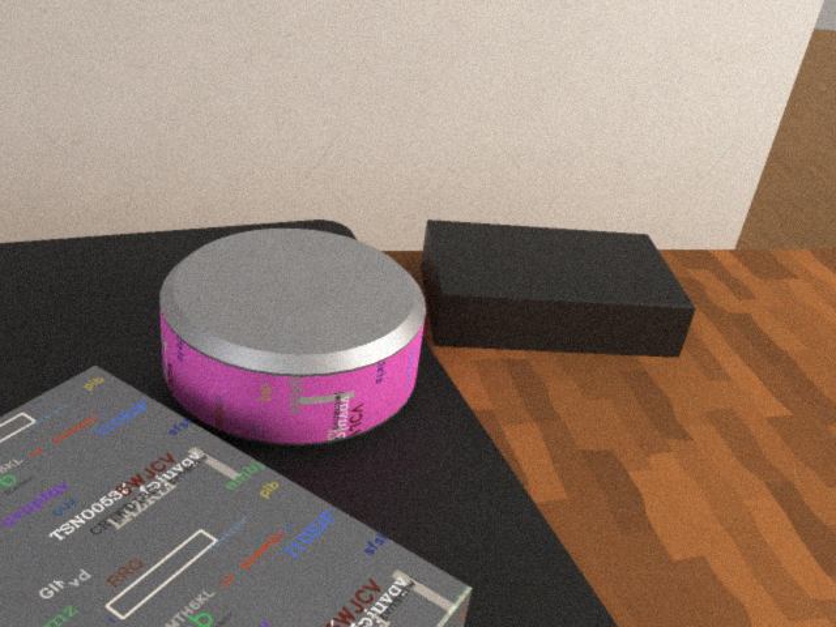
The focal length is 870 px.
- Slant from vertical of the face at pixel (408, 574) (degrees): 90
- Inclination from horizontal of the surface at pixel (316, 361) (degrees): 44
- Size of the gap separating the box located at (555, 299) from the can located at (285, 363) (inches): 0.5
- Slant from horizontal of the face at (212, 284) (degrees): 0
